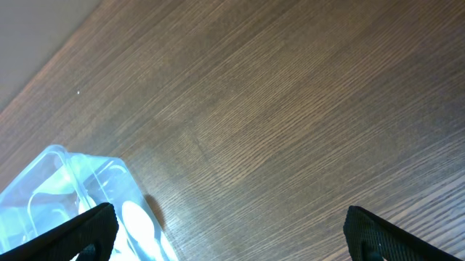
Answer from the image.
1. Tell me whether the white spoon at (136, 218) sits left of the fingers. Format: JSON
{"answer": true}
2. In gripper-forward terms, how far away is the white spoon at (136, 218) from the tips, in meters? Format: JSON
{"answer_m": 0.160}
